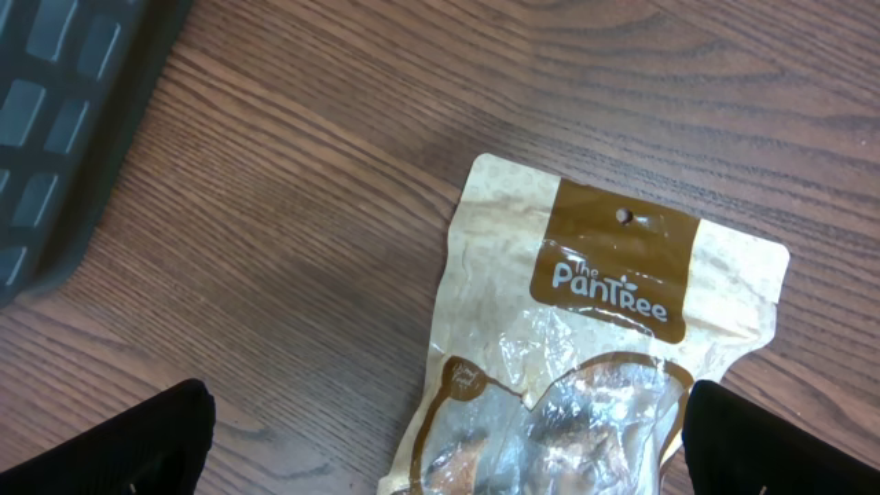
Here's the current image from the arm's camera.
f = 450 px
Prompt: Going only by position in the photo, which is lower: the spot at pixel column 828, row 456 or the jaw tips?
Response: the spot at pixel column 828, row 456

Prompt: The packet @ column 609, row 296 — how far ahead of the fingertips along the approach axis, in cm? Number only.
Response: 9.8

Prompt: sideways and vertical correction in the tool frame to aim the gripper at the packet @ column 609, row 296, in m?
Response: 0.075 right / 0.034 down

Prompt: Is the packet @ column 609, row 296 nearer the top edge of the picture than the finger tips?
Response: yes

